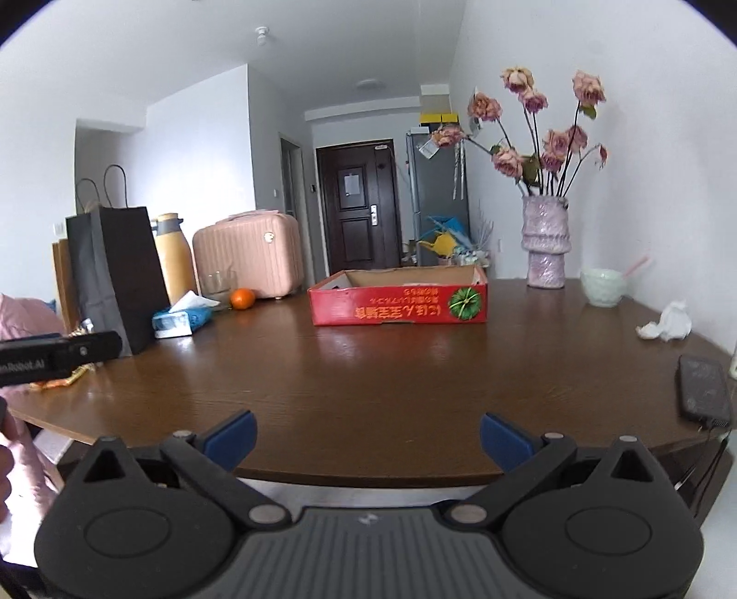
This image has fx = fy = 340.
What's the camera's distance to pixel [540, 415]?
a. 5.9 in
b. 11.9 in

b

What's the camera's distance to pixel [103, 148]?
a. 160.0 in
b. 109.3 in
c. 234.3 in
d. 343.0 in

b

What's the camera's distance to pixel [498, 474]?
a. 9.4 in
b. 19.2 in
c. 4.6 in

a

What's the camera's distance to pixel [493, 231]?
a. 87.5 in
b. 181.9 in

a

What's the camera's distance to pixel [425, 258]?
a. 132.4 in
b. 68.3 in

a

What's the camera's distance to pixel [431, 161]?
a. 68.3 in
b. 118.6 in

b

